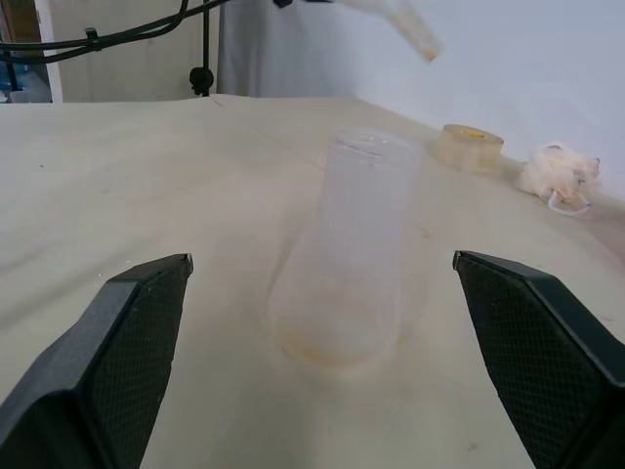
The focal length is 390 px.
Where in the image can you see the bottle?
[346,254]

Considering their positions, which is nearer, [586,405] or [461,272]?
[586,405]

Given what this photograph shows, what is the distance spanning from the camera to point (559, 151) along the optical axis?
56.3cm

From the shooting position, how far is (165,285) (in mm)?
84

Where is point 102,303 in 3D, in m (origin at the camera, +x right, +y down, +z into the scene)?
(-0.037, 0.012, 0.069)

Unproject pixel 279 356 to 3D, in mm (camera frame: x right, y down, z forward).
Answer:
(-16, 75, 239)

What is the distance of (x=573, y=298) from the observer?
0.070 m

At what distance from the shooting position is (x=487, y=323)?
0.087 m

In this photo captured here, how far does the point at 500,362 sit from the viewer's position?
0.081m

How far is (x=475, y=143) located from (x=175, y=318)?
639 mm

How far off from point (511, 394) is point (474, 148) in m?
0.618

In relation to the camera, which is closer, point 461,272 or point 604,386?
point 604,386

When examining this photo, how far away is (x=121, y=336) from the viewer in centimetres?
6.4

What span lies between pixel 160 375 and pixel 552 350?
2.92 inches

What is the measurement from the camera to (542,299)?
0.228ft

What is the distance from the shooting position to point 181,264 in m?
0.098
